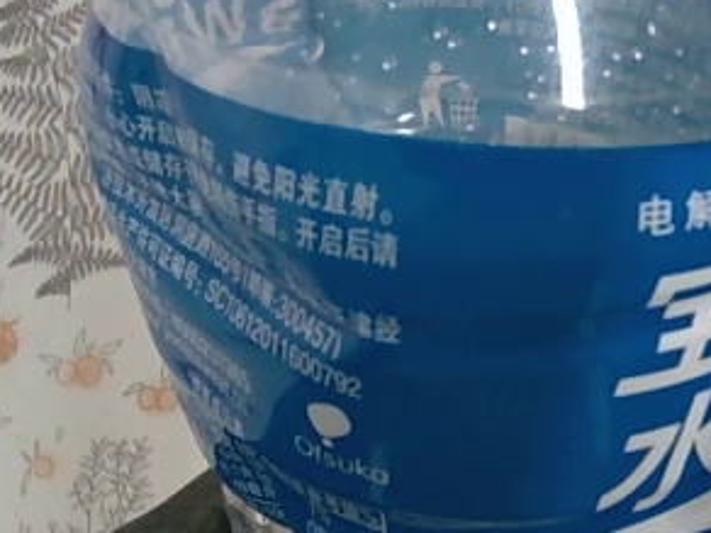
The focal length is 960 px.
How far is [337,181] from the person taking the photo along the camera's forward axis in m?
0.064

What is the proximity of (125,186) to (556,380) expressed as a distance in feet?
0.132

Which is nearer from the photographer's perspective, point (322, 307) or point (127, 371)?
point (322, 307)

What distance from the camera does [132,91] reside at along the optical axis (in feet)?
0.257

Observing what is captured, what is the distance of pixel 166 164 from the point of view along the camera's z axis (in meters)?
0.076

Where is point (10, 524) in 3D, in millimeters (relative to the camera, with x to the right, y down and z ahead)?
(-139, 105, 397)

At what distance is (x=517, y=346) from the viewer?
0.213ft

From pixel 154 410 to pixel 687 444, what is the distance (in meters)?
0.340

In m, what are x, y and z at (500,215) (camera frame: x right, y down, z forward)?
(0.009, -0.003, 0.061)

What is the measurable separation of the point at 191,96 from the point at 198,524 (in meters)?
0.056

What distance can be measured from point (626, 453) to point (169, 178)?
0.135ft

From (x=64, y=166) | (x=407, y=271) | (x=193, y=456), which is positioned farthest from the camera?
(x=64, y=166)

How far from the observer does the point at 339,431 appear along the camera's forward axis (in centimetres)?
7.4

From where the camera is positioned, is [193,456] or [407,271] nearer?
[407,271]

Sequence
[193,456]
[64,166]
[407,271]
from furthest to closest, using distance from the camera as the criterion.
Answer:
1. [64,166]
2. [193,456]
3. [407,271]

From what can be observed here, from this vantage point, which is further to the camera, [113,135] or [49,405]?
[49,405]

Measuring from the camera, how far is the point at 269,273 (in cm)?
7.1

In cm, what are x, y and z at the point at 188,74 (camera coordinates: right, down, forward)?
(-1.2, -1.4, 7.3)

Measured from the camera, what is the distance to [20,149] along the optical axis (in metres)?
0.437

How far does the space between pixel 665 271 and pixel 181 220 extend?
3.8 centimetres

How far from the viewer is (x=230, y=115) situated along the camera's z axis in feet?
0.221

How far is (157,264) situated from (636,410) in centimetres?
4.2

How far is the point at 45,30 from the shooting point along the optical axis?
449 millimetres
